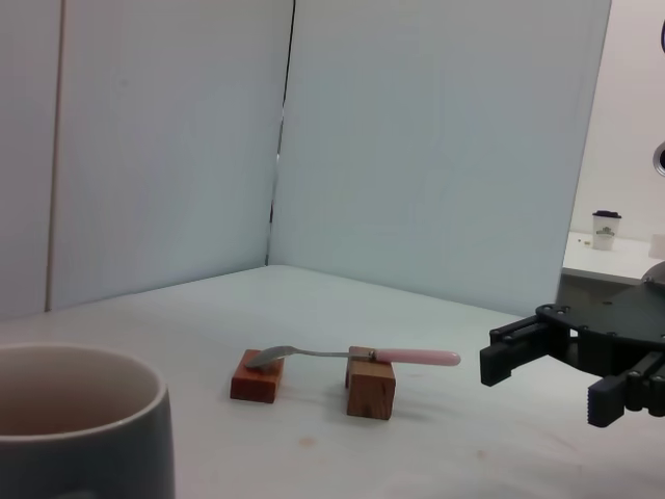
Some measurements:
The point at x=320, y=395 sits 46.3 centimetres from the camera.
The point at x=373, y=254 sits 87.7 centimetres from the camera.
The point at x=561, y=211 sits 77.0 centimetres from the camera.
